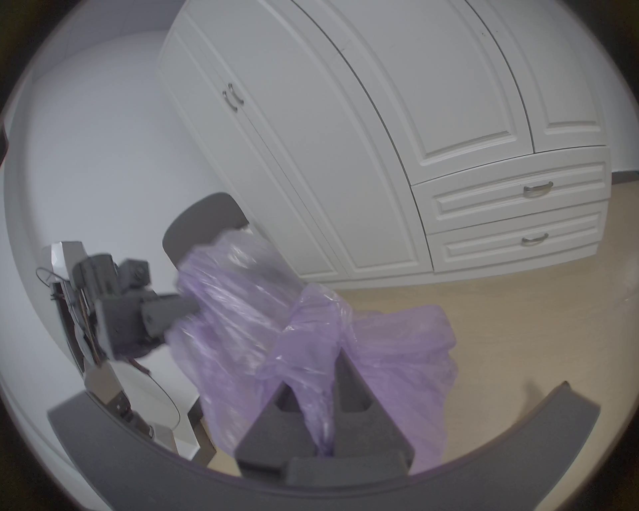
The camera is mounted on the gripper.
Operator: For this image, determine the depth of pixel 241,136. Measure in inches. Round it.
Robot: 23
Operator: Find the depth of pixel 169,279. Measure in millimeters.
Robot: 656
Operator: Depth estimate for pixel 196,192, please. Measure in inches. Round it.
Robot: 30
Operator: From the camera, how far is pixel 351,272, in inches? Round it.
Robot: 33
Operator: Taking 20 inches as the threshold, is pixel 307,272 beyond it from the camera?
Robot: Yes.
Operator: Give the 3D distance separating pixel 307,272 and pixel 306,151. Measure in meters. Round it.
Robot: 0.66
